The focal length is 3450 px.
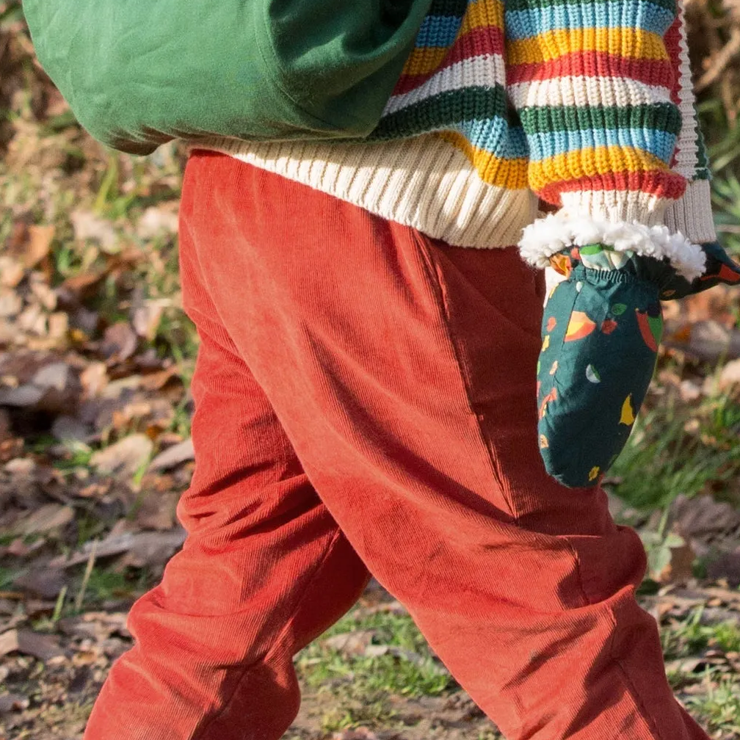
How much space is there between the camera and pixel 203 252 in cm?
400

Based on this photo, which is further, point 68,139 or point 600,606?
point 68,139

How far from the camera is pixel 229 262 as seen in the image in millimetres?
3906

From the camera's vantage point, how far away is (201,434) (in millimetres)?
4284

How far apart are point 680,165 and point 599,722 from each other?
0.62 m

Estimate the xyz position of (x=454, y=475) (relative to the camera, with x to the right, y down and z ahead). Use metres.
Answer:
(0.09, 0.11, 3.76)

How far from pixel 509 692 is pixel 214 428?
0.60 meters

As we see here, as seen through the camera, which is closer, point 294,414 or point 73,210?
point 294,414

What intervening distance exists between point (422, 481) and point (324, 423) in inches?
5.2

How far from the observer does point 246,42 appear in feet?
10.9

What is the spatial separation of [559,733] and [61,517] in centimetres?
377

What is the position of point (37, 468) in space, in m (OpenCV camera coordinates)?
(-0.76, 0.22, 7.89)

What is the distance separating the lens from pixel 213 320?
4218 millimetres

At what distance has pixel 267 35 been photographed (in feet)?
10.8

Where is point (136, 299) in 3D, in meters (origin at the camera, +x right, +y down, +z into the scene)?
(-0.62, -0.19, 9.16)

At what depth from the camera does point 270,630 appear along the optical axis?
13.7 feet

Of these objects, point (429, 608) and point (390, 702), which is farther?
point (390, 702)

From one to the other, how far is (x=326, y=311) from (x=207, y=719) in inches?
27.2

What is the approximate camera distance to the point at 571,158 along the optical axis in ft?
11.4

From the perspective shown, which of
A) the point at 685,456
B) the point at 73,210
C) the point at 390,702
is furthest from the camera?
the point at 73,210

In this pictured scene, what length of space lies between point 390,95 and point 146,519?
3.99 m

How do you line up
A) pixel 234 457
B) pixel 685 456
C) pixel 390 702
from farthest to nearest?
pixel 685 456
pixel 390 702
pixel 234 457

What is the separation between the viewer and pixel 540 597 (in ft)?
12.3
